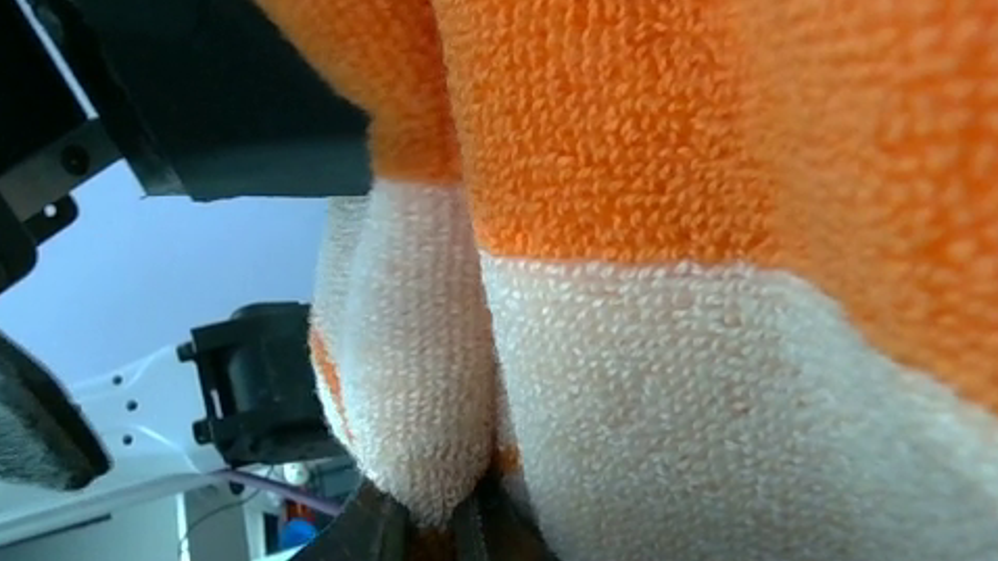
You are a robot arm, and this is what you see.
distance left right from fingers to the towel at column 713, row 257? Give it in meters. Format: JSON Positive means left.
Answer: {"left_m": -0.027}
